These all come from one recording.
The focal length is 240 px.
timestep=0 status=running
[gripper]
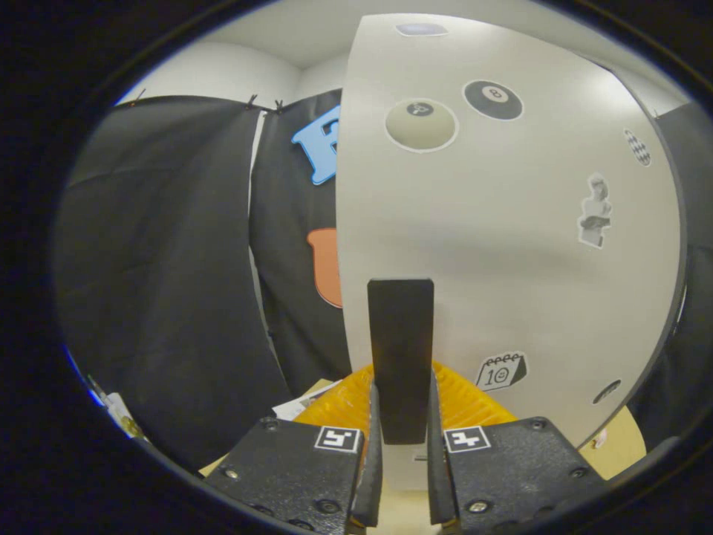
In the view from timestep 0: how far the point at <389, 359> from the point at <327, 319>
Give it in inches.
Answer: about 31.0 in
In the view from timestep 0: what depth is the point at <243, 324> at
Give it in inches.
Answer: about 36.0 in
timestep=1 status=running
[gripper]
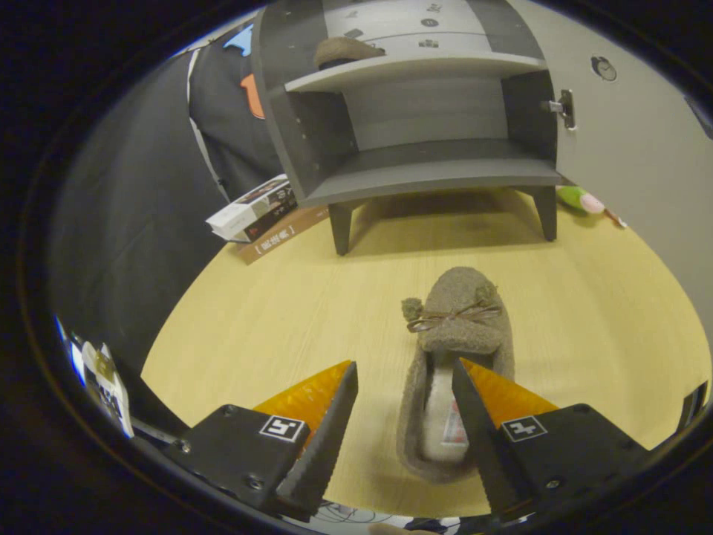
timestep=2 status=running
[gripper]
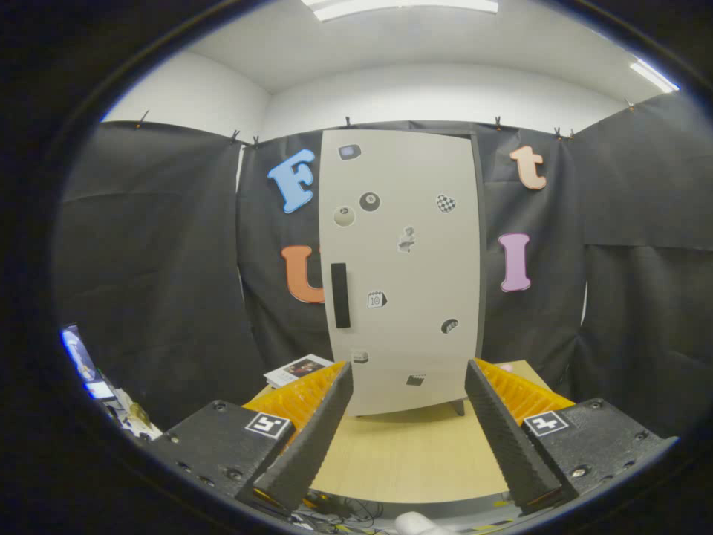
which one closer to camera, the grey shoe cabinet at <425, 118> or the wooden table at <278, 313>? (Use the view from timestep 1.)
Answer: the wooden table
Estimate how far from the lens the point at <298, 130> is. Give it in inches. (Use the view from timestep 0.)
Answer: about 34.3 in
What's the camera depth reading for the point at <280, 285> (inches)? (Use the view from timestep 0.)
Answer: about 36.8 in
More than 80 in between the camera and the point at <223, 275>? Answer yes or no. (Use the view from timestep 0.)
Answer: no
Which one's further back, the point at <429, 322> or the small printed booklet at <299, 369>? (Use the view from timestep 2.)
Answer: the small printed booklet at <299, 369>
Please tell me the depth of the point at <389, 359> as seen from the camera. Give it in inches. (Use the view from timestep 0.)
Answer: about 4.3 in
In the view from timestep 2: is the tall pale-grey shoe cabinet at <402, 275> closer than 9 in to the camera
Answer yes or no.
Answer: no
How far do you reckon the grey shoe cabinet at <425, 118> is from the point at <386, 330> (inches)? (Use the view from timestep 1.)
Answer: about 18.2 in
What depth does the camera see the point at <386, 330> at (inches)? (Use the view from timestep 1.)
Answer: about 9.9 in
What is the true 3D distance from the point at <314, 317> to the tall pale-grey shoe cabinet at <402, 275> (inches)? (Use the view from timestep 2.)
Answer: about 31.6 in
